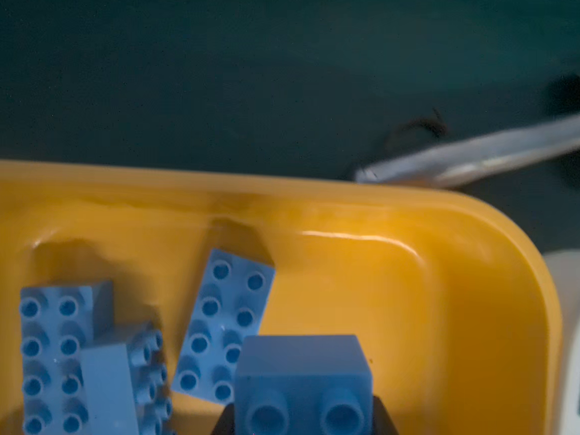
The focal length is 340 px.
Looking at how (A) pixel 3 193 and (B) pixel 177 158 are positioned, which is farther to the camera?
(B) pixel 177 158

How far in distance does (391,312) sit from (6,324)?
19.3 cm

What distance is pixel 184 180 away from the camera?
116mm

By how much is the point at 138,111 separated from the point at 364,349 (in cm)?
16.8

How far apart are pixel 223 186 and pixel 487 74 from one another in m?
0.164

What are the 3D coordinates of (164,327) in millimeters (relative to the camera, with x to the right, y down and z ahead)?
(-65, 53, 176)

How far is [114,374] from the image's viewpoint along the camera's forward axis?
0.475ft

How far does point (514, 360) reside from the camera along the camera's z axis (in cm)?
13.1

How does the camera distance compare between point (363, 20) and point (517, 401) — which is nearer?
point (517, 401)

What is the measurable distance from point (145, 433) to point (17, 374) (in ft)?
0.253

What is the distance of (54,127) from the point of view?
0.175 m

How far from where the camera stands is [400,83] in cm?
18.4

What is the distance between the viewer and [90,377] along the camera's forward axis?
0.473 ft

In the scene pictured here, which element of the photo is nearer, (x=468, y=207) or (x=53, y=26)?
(x=468, y=207)

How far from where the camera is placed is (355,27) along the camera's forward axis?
0.183 meters

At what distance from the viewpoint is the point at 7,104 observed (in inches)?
6.83

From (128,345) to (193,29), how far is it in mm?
148

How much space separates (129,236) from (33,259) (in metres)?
0.047

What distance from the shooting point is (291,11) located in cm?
18.1

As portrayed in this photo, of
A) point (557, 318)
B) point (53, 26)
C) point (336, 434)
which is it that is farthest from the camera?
point (53, 26)

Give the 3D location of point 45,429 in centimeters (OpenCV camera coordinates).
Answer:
(-10.8, 8.7, 15.1)

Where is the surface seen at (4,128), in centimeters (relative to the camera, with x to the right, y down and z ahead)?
(-14.4, -4.2, 17.4)

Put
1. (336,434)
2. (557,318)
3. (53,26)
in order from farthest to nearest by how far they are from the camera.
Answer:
(53,26)
(557,318)
(336,434)
